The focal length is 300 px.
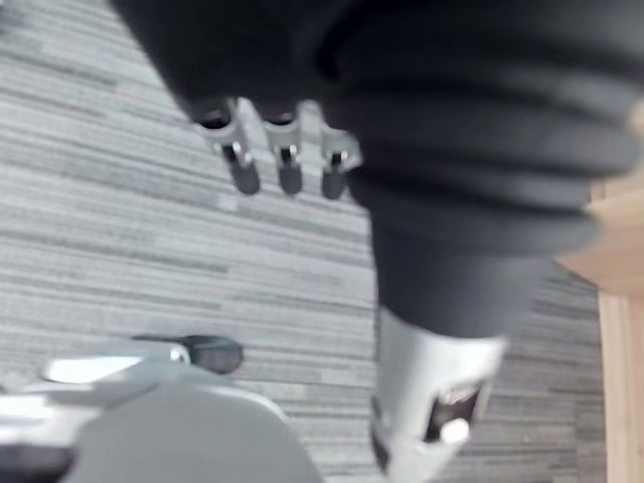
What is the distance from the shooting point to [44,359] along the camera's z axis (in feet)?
1.542

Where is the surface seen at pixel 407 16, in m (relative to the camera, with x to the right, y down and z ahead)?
(0.010, -0.028, 0.038)

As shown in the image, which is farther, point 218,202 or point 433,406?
point 218,202

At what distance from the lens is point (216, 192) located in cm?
60.2

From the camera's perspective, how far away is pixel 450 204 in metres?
0.049

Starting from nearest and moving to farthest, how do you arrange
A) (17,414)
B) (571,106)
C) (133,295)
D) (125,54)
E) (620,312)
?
(571,106)
(17,414)
(133,295)
(125,54)
(620,312)

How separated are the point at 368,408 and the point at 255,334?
0.282 meters

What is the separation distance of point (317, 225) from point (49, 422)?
0.546 meters

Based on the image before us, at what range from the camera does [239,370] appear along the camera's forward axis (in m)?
0.563

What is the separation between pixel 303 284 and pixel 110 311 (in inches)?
13.22

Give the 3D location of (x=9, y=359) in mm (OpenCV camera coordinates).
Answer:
(-488, 175, 456)

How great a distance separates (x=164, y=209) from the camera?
566 mm

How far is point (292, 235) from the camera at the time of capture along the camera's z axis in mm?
636

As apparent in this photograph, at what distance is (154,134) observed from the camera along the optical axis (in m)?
0.582

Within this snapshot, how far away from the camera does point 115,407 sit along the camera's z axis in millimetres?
146

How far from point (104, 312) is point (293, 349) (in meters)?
0.331

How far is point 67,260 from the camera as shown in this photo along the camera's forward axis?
0.504 meters

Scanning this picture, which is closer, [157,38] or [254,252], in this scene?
[157,38]

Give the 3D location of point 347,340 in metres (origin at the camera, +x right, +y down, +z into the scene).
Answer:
(0.037, 0.197, 0.636)

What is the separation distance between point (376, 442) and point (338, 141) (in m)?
0.117

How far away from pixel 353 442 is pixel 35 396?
587mm

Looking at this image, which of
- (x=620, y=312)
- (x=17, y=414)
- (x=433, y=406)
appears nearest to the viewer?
(x=433, y=406)

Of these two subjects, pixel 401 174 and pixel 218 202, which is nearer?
pixel 401 174
